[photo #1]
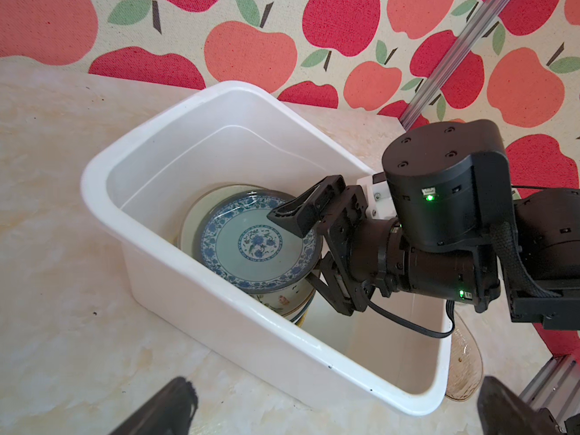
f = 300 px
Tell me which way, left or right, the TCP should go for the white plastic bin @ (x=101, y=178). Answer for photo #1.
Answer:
Going by the photo, left.
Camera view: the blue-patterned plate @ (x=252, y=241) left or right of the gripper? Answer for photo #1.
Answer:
Left, judging by the image.
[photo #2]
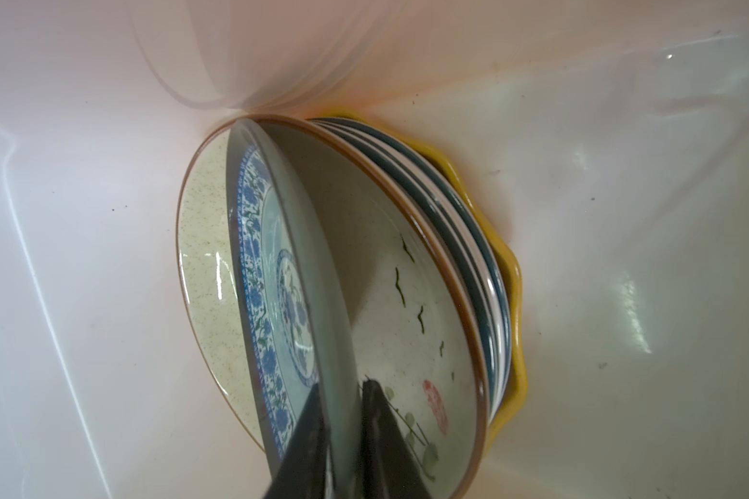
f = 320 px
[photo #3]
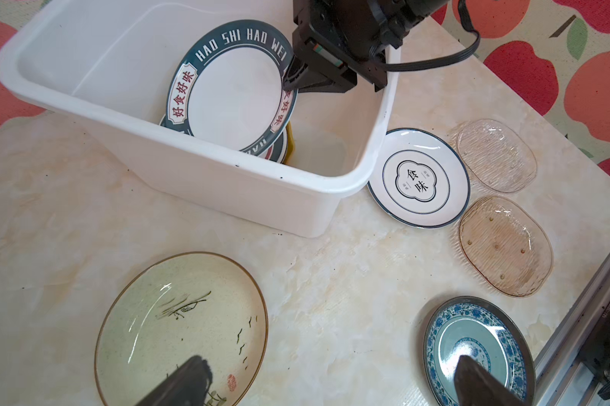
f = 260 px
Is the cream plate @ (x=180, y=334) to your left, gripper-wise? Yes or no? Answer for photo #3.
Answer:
yes
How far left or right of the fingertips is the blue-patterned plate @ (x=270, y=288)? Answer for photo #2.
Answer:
3.5 centimetres left to line up with the blue-patterned plate @ (x=270, y=288).
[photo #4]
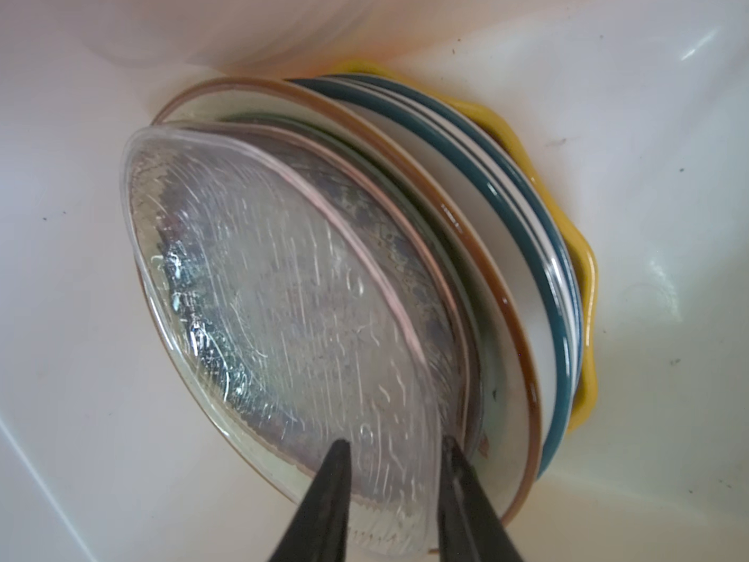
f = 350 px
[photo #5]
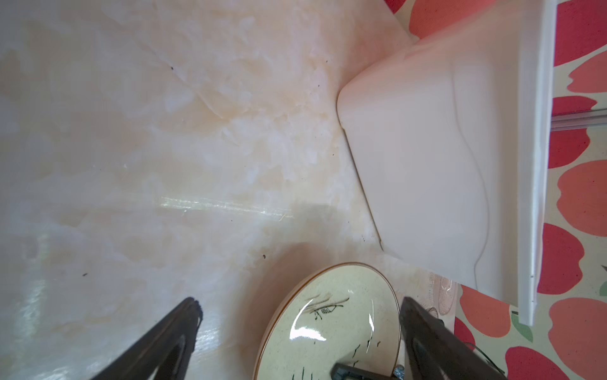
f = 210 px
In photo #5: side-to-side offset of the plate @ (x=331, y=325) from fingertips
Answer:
3.9 centimetres right to line up with the plate @ (x=331, y=325).
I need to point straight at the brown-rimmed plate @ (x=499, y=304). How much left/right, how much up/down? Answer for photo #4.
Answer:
The offset is 2.7 centimetres right and 3.9 centimetres up.
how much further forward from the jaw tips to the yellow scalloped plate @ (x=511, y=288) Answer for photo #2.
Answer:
3.4 centimetres.
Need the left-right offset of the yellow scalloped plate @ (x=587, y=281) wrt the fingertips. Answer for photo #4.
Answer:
Around 6.3 centimetres right.
